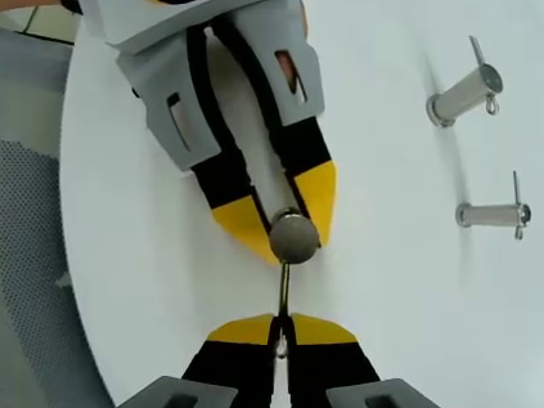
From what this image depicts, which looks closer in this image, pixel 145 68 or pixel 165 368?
pixel 145 68

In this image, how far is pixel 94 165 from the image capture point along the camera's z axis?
17.5 cm

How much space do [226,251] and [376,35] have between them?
19.4cm

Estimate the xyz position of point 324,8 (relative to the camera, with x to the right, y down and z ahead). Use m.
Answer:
(0.042, -0.154, 0.173)

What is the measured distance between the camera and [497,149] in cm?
16.5

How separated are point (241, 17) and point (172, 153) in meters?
0.066

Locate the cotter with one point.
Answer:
(284, 291)

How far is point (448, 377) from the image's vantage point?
160 mm

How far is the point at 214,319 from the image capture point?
0.169 meters

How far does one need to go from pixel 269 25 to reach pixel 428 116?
0.136 meters

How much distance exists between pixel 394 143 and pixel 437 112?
45 mm

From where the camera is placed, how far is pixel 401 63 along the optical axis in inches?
6.68

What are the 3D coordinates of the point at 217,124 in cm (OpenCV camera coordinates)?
(-2.5, -3.6, 12.0)

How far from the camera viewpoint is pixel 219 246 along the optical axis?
0.559 feet

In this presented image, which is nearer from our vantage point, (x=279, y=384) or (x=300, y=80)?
(x=300, y=80)

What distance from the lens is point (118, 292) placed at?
172 millimetres

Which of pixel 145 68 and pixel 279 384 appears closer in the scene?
pixel 145 68

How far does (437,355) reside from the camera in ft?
0.531
